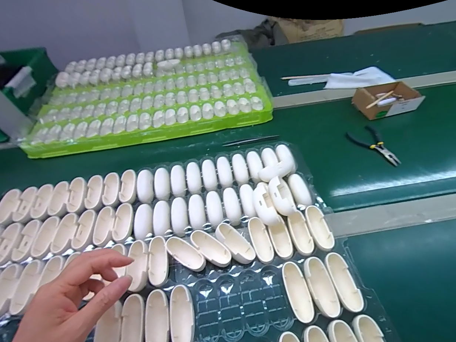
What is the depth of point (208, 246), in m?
0.31
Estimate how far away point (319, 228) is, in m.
0.32
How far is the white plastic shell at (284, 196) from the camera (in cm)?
35.4
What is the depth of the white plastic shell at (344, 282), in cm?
28.8
